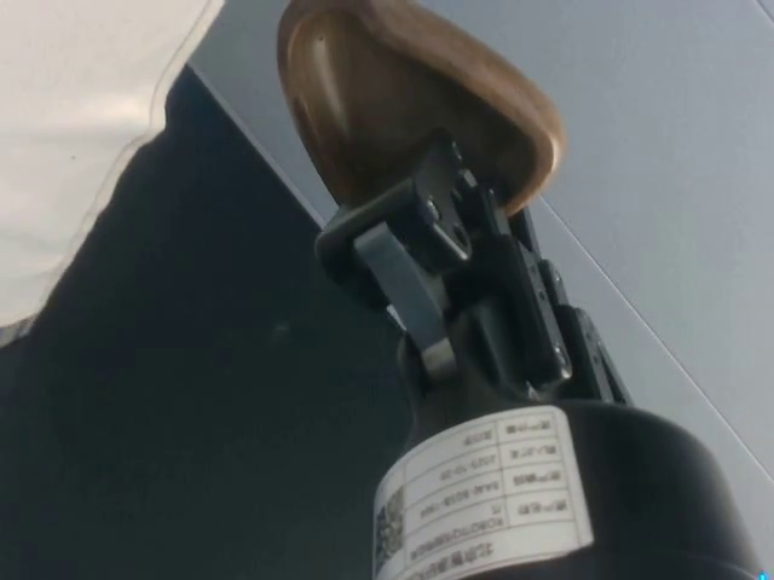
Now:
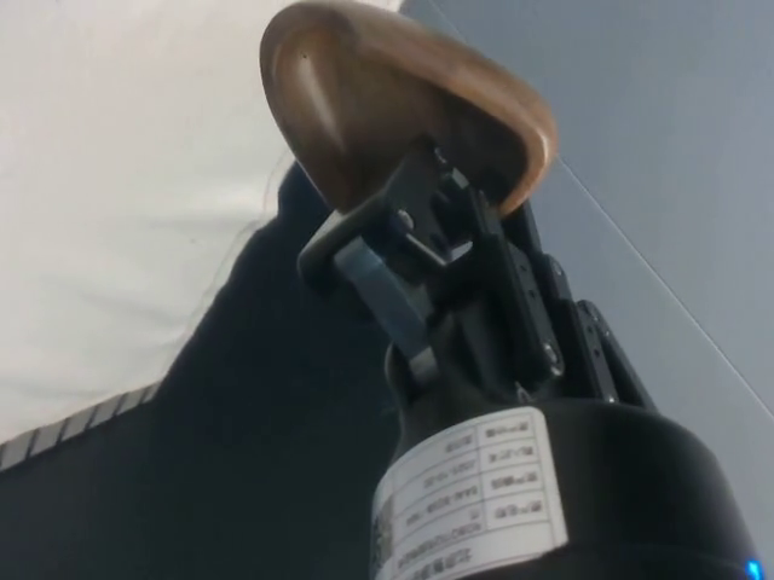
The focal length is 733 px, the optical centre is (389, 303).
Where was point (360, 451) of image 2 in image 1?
[254, 373]
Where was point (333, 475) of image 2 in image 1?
[227, 398]
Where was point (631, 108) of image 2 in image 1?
[510, 20]
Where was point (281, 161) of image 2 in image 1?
[167, 69]
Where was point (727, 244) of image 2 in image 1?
[598, 156]
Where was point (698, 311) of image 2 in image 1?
[571, 220]
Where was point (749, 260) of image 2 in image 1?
[617, 170]
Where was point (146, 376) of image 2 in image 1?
[23, 308]
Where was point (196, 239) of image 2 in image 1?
[77, 156]
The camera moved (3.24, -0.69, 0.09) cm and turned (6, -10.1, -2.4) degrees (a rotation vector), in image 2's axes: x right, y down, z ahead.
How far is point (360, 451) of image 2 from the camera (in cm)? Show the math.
Same point in image 1: (254, 373)
Lens distortion: small
Corrected for the turn = (254, 373) rotated by (-6, 10.1, 2.4) degrees = (379, 447)
Shift in x = 379 - 360 = 19 px
Pixels from centre = 379 - 389 = -10 px
Depth = (focal length · move right - pixels from centre · move ahead) / shift = (733 · 3.24 - (-10) · 0.09) / 19 = (2374.92 - (-0.9)) / 19 = 2375.82 / 19 = 125.0 cm
